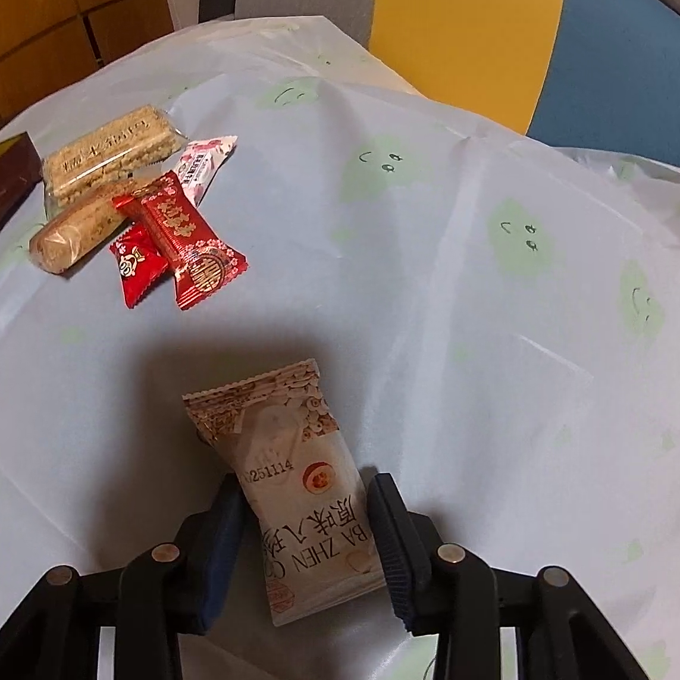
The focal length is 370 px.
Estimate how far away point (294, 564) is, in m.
0.101
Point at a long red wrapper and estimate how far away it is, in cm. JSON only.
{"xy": [203, 265], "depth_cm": 14.8}
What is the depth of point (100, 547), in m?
0.113
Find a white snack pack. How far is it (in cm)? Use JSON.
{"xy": [270, 426], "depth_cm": 11.5}
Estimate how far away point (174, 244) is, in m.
0.144
